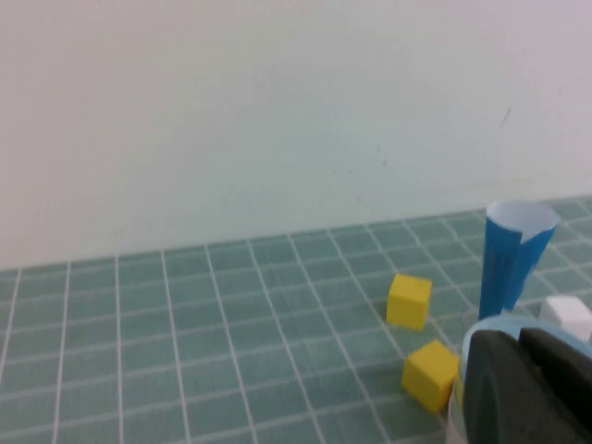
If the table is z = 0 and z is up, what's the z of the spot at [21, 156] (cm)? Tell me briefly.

It's 13 cm up.

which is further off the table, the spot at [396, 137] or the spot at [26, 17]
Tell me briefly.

The spot at [26, 17] is higher.

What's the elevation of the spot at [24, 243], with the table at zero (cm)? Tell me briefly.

It's 3 cm up.

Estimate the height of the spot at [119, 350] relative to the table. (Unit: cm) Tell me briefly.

Its height is 0 cm.

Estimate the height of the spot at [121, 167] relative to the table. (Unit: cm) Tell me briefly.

Its height is 11 cm.

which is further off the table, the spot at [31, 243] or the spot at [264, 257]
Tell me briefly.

The spot at [31, 243] is higher.

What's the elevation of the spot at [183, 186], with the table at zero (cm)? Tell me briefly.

It's 8 cm up.

